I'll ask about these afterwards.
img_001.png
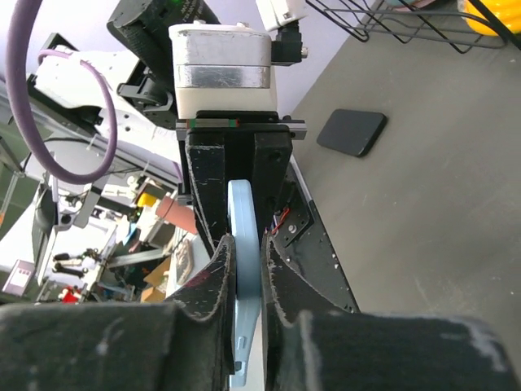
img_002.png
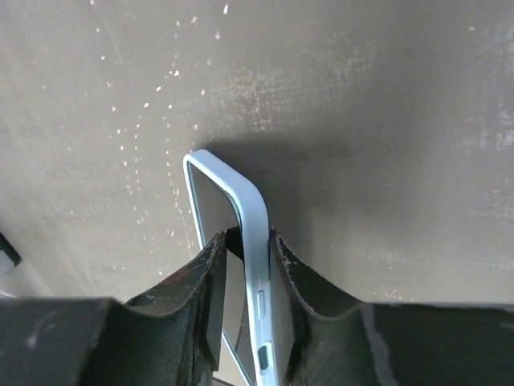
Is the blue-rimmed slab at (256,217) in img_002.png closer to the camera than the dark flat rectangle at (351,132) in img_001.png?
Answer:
yes
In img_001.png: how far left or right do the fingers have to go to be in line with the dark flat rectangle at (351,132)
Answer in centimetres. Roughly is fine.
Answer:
15 centimetres right
